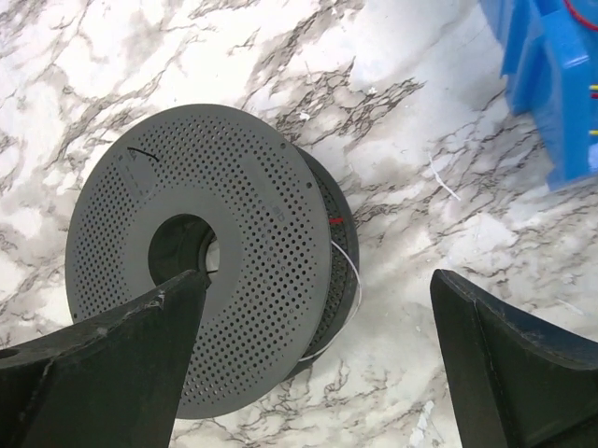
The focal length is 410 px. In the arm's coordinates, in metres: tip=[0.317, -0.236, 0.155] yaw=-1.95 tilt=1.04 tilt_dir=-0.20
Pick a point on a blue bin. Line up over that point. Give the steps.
Blue bin: pixel (562, 58)
Spot straight below the gripper: (386, 283)
Offset right in the picture ≈ 0.093 m
Offset up in the picture ≈ 0.086 m
Picture right, in the arm's axes = (cos(yaw), sin(yaw)) = (cos(-1.95), sin(-1.95)) = (-0.370, -0.929)
Picture up, in the arm's axes = (-sin(yaw), cos(yaw)) = (0.929, -0.370)
Move = offset right × picture right + offset up × picture up = 0.093 × (-0.370, -0.929) + 0.086 × (0.929, -0.370) = (0.045, -0.118) m
New position = tip + move = (0.317, -0.236) + (0.045, -0.118) = (0.362, -0.354) m
Distance to move = √(0.045² + (-0.118)²) = 0.126 m
Already lined up (within 0.02 m)? 0.126 ≥ 0.02, so no
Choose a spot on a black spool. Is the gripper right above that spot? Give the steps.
Black spool: pixel (202, 177)
Spot straight below the gripper: (386, 283)
Offset right in the picture ≈ -0.104 m
Offset up in the picture ≈ 0.065 m
Picture right, in the arm's axes = (cos(yaw), sin(yaw)) = (cos(-1.95), sin(-1.95)) = (-0.370, -0.929)
Picture up, in the arm's axes = (-sin(yaw), cos(yaw)) = (0.929, -0.370)
Move = offset right × picture right + offset up × picture up = -0.104 × (-0.370, -0.929) + 0.065 × (0.929, -0.370) = (0.099, 0.073) m
New position = tip + move = (0.317, -0.236) + (0.099, 0.073) = (0.416, -0.163) m
Distance to move = √(0.099² + 0.073²) = 0.123 m
Lined up (within 0.02 m)? 0.123 ≥ 0.02, so no
